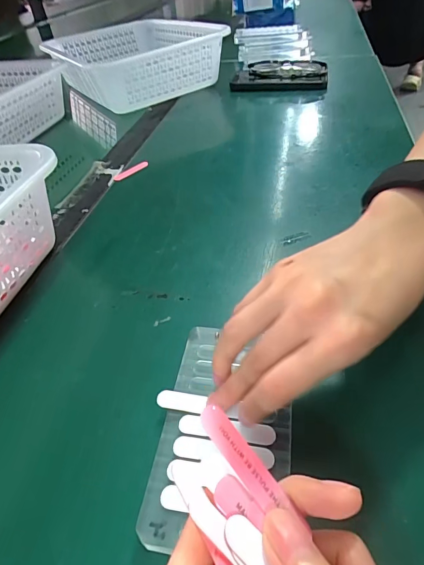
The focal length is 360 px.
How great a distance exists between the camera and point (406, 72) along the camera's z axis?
80.82 inches

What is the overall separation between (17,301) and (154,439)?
16.8 cm

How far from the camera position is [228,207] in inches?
14.82

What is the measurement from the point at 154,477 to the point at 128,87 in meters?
0.585

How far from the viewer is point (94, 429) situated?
0.213 metres

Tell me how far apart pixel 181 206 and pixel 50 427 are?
0.243 m

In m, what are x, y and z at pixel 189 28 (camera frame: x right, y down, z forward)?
(-0.044, -0.493, 0.700)

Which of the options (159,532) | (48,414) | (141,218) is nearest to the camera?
(159,532)

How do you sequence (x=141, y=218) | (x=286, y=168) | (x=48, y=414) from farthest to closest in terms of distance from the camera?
(x=286, y=168), (x=141, y=218), (x=48, y=414)

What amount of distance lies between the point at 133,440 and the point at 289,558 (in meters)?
0.130

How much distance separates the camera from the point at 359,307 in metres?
0.151

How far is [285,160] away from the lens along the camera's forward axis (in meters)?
0.445

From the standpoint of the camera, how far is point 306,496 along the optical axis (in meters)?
0.115

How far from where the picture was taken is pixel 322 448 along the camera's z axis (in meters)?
0.195

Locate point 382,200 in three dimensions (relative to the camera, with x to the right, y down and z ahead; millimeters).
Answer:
(93, -45, 198)

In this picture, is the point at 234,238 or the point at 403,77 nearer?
the point at 234,238

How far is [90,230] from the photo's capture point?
36.3 centimetres

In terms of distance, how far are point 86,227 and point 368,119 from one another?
1.360 feet

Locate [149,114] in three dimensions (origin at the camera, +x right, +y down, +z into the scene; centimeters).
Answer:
(-10.4, -28.2, 60.6)

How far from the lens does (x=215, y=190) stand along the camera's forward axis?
40.4 cm

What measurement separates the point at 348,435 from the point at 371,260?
3.89 inches

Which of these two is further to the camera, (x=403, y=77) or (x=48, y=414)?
(x=403, y=77)

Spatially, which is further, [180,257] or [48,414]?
[180,257]
